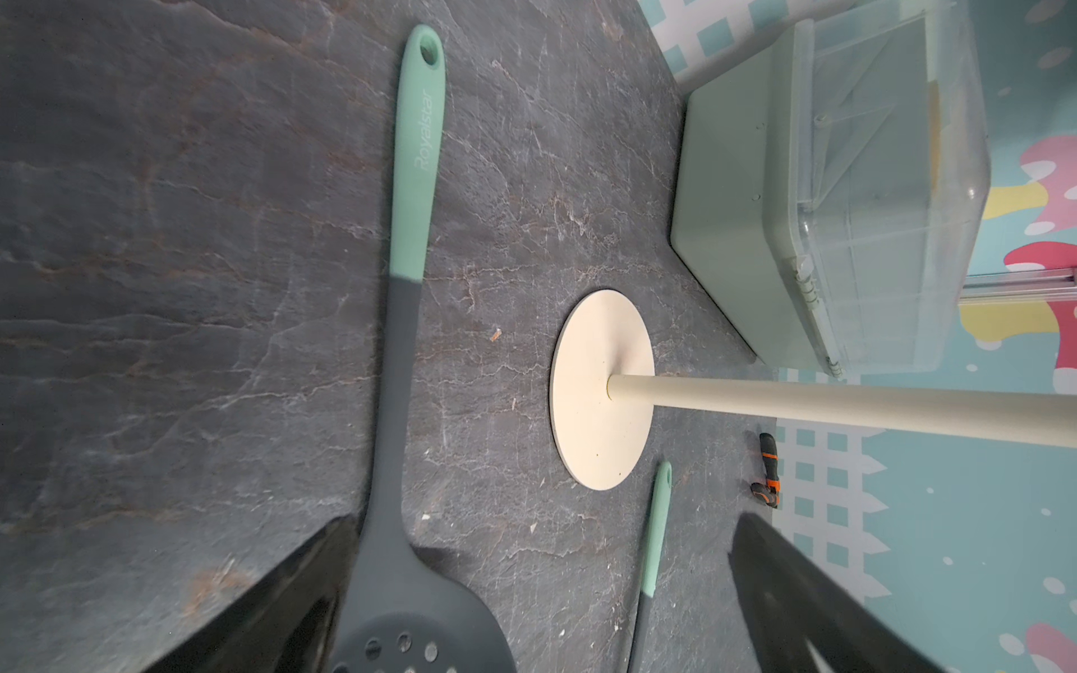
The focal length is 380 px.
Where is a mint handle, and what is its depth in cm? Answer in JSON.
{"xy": [420, 92], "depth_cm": 16.8}
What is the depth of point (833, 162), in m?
0.29
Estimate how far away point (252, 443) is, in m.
0.13
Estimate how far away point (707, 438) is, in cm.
45.1
